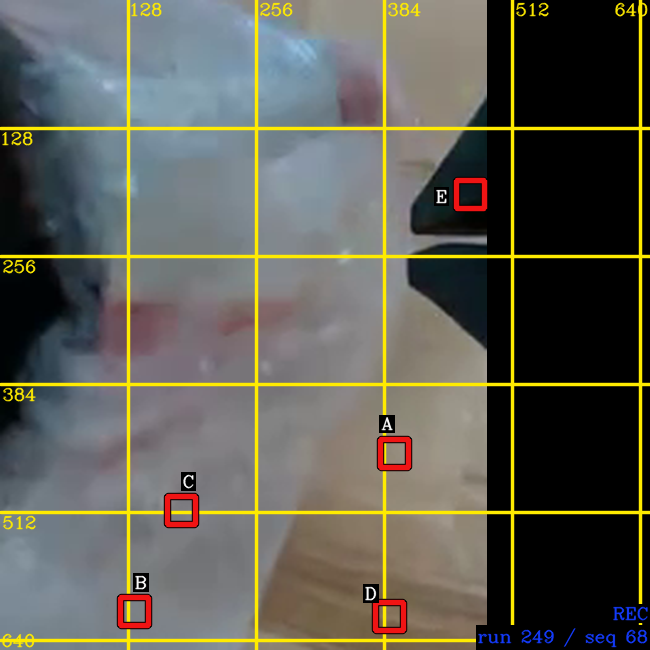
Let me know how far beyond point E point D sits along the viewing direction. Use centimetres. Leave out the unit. 12.6
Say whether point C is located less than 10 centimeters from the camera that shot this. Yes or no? no
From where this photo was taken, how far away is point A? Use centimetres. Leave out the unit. 20.5
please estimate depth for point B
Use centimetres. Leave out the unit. 25.0
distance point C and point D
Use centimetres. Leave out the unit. 6.7
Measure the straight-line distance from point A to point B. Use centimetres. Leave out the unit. 10.1
